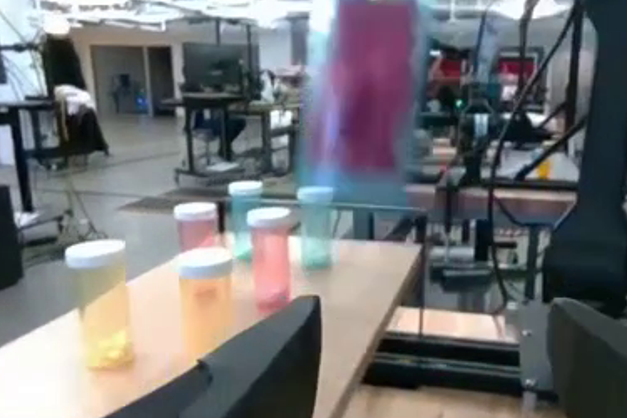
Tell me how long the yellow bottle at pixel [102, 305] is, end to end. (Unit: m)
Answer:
0.065 m, roughly.
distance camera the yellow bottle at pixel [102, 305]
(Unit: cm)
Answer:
It's about 26.7 cm away.
